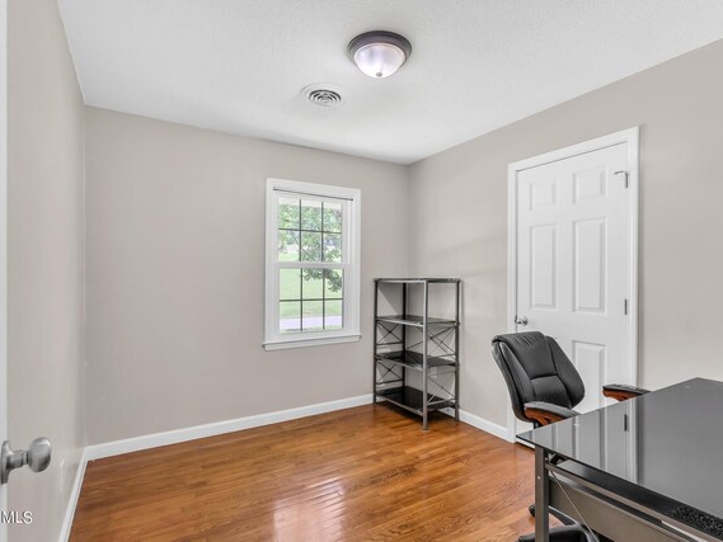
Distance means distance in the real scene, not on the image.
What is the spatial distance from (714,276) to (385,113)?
2209 millimetres

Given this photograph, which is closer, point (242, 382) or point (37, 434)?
point (37, 434)

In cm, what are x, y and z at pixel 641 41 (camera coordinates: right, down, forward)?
(142, -117, 202)

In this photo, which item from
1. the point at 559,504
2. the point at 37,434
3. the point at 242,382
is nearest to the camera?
the point at 559,504

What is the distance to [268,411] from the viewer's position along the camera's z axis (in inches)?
139

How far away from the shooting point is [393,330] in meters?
4.22

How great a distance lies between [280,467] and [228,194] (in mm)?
2124

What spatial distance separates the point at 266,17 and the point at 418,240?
2.63 m

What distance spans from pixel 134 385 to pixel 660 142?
12.4ft

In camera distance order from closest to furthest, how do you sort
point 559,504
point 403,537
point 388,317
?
point 559,504
point 403,537
point 388,317

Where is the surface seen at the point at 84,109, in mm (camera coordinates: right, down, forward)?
(-1893, -1105, 2830)

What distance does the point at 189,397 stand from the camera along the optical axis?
3.22 meters

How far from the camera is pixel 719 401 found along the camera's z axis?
1568mm

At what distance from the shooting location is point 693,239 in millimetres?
2105

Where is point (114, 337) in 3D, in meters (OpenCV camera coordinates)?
(-1.76, 0.47, 2.96)

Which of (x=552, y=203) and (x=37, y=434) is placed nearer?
(x=37, y=434)

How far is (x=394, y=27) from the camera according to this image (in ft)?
6.35

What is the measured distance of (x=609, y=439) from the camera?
120 centimetres

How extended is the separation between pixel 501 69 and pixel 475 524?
2491 mm

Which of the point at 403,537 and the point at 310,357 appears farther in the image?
the point at 310,357

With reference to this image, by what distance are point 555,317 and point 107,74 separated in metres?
3.25

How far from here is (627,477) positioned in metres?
0.98

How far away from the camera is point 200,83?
251cm
